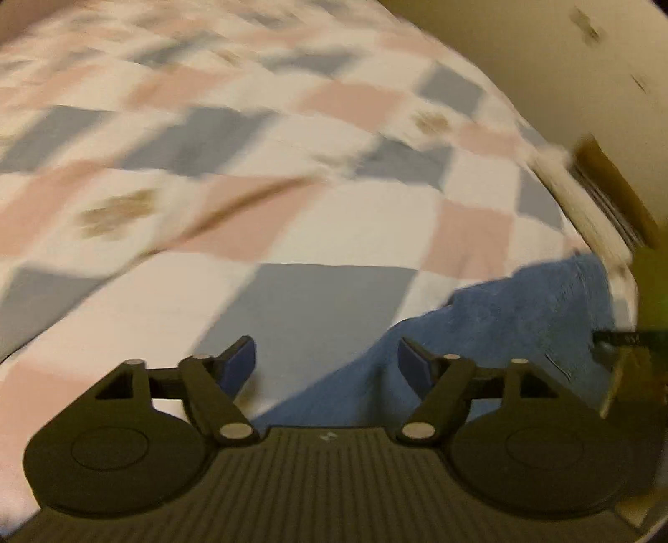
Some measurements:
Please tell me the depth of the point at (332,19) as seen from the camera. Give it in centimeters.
54.1

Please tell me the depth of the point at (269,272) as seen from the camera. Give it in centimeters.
24.5

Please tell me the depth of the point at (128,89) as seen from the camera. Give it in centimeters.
29.5

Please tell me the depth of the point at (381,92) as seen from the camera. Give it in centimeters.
43.7

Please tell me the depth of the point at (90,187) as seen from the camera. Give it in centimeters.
22.3

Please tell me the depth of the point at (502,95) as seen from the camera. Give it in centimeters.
59.5

